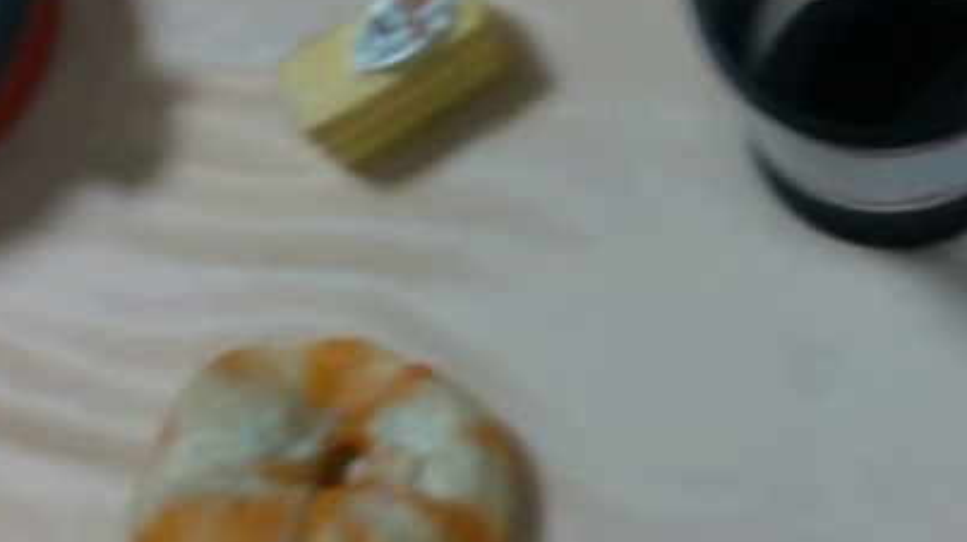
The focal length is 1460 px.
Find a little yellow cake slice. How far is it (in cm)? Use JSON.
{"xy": [375, 80], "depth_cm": 42.2}
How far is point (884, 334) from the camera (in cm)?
41.1
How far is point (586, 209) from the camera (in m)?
0.436
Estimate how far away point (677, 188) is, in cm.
43.2
